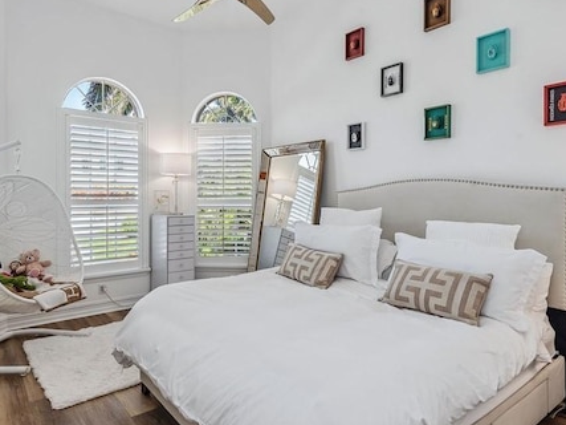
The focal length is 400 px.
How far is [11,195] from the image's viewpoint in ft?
11.1

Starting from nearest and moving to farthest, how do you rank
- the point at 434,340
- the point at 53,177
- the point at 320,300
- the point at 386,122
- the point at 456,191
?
the point at 434,340, the point at 320,300, the point at 456,191, the point at 386,122, the point at 53,177

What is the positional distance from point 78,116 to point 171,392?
11.2 ft

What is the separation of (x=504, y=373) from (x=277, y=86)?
3693 millimetres

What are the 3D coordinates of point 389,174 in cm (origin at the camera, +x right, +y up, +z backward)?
(90, 32, -337)

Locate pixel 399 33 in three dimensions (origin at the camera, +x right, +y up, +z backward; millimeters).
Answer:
(970, 1483, -3272)

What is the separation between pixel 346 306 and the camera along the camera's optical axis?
2234mm

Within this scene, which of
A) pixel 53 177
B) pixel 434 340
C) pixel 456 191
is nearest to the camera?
pixel 434 340

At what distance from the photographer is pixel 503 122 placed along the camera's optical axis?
265cm

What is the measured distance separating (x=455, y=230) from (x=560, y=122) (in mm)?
877

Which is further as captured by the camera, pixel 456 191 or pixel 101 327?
pixel 101 327

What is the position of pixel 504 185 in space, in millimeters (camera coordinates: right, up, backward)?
(1419, 176, -2546)

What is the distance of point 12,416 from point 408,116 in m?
3.34

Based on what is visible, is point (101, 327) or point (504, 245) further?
point (101, 327)

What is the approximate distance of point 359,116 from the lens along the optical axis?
11.9 ft

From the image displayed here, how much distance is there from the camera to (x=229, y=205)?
474 centimetres

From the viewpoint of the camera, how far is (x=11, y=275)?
3273 millimetres

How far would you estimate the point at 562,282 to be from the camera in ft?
7.54

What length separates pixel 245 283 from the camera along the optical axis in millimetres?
2738

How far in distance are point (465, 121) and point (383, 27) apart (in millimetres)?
1175

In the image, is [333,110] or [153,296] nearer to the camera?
[153,296]

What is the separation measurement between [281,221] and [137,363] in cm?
232

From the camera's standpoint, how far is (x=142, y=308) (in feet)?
7.61
